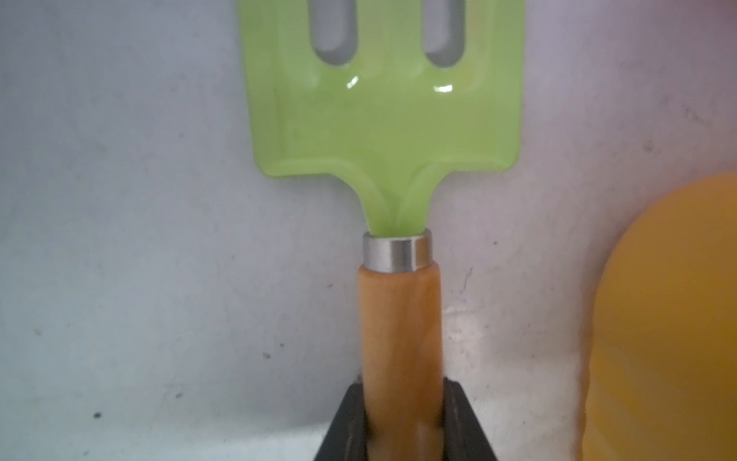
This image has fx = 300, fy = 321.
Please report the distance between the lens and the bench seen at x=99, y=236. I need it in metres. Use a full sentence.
The estimated depth of the bench seen at x=99, y=236 from the camera is 0.082m.

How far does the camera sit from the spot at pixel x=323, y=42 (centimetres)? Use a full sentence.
Looking through the camera, the spot at pixel x=323, y=42 is about 7.3cm away.

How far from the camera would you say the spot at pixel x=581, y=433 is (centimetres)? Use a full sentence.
In camera coordinates, the spot at pixel x=581, y=433 has a depth of 10.6cm.

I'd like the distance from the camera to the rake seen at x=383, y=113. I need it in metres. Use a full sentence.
The rake seen at x=383, y=113 sits 0.073m from the camera.

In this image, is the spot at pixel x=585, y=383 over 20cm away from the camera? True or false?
false

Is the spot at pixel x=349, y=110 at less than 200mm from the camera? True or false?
true

